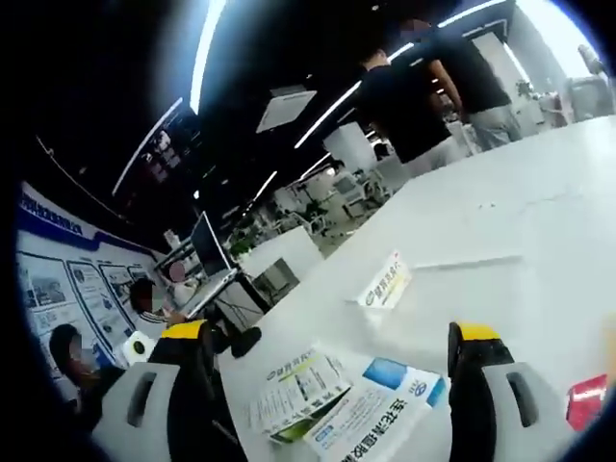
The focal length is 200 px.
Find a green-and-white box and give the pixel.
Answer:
(298,381)

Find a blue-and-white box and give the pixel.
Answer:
[375, 412]

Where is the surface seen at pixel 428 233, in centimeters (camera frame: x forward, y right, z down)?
(43.6, 23.4, -0.2)

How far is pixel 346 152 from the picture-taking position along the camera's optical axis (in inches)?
169.76

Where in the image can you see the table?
(540,221)

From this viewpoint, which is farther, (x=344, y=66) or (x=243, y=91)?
(x=344, y=66)

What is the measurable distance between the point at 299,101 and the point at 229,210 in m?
3.02

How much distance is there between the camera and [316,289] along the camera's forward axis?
0.53 meters

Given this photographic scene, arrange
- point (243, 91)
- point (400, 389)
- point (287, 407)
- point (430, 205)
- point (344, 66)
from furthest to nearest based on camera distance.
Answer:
point (344, 66) > point (243, 91) > point (430, 205) > point (287, 407) > point (400, 389)

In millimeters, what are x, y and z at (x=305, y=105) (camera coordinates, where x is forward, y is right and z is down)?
(3308, -435, -2456)

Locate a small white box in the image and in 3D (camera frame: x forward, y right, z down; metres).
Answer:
[385,285], at (0.289, 0.085, 0.076)

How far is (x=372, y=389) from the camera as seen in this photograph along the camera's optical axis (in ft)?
0.50

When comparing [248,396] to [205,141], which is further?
[205,141]

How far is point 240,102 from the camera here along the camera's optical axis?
2445 mm

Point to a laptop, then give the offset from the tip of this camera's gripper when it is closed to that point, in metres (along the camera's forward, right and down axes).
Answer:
(207, 260), offset (0.655, -0.546, 0.060)

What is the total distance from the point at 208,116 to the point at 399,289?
3285 mm

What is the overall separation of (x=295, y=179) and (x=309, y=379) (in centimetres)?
485.6

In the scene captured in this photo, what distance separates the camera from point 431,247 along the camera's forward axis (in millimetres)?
377

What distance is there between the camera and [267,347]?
0.39m

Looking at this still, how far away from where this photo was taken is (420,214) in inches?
22.44

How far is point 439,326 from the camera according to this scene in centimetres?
20.8

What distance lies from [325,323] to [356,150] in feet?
14.49
